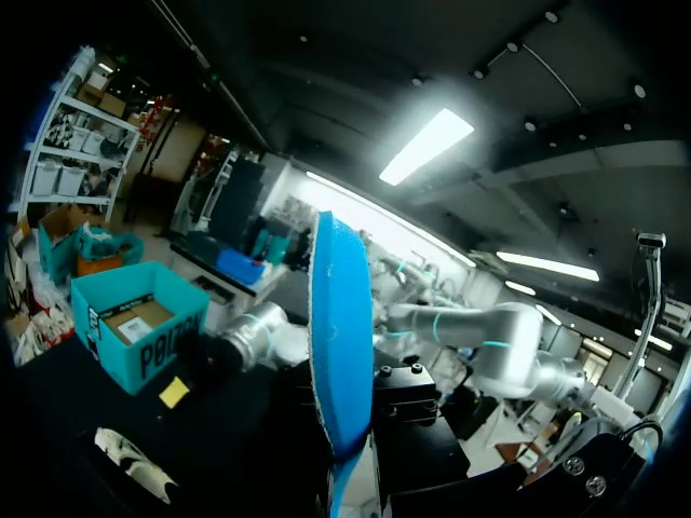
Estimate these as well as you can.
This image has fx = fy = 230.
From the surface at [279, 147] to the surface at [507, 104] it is 429 cm.
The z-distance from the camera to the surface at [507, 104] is 130 cm.
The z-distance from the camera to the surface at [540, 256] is 311 cm.
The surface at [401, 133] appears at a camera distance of 269 cm.
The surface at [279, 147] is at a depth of 422 cm.
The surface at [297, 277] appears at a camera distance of 227 cm.
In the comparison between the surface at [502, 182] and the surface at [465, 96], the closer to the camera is the surface at [465, 96].
